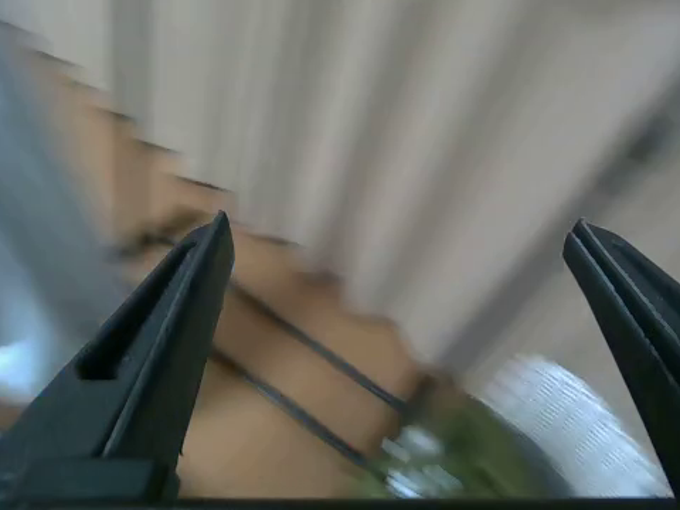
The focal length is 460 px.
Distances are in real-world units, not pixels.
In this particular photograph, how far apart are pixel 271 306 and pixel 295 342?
103 millimetres

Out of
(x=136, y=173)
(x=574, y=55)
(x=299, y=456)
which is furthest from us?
(x=136, y=173)

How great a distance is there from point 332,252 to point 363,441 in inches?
17.10

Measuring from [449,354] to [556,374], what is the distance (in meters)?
0.391

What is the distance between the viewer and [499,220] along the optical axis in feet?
2.856

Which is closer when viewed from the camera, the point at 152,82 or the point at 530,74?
the point at 530,74

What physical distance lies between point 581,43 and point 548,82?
0.067m

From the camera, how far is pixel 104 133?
4.208 feet

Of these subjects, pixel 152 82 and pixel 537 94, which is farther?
pixel 152 82

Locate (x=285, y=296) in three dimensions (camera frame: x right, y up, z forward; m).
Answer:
(-0.128, -0.099, 1.100)

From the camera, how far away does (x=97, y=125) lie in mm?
1294

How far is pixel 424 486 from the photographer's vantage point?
0.515 meters

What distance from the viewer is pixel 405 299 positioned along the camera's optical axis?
1118 millimetres

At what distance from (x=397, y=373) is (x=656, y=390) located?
94.6cm

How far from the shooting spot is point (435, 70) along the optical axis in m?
0.783

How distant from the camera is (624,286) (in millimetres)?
151

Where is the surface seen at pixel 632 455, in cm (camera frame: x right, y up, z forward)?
(40.7, -27.9, 61.6)

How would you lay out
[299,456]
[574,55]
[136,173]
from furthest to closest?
1. [136,173]
2. [299,456]
3. [574,55]

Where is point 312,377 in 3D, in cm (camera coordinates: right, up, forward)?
(-5.9, -26.2, 99.3)

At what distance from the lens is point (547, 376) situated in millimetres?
713

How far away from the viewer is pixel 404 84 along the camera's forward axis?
793mm

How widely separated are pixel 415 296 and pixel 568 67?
59.3 cm

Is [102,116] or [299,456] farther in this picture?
[102,116]
